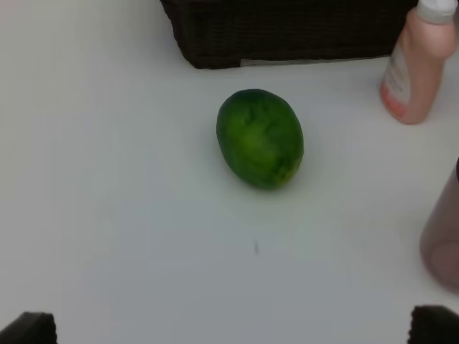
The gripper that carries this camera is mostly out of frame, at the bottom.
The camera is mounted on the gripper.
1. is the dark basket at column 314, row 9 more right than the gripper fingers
yes
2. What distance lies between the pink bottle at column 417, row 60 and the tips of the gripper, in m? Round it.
0.38 metres
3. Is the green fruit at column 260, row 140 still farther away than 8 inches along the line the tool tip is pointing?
yes
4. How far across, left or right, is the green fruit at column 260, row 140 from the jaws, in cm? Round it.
right 3 centimetres
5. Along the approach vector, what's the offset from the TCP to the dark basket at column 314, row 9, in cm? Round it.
40 centimetres
